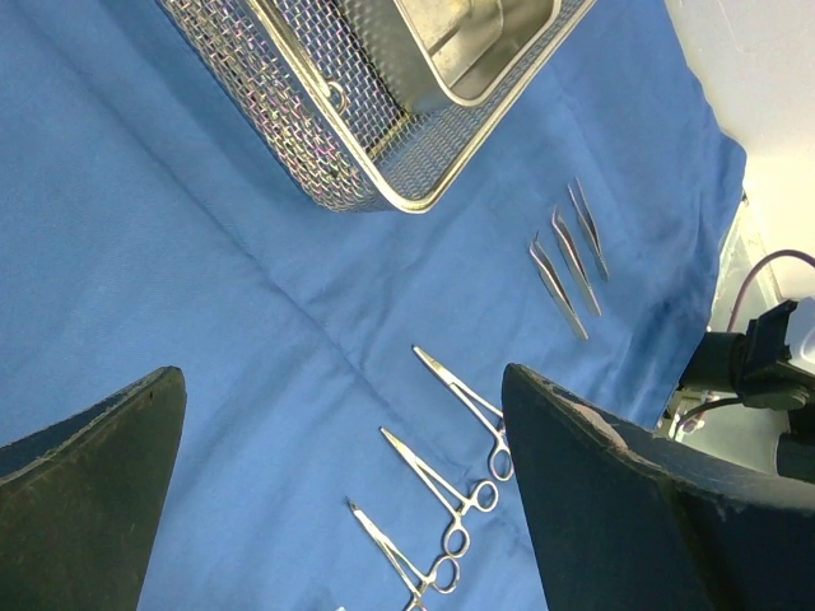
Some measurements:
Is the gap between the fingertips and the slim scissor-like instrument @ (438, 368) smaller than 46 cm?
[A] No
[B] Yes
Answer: B
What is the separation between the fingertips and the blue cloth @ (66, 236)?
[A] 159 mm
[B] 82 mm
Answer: A
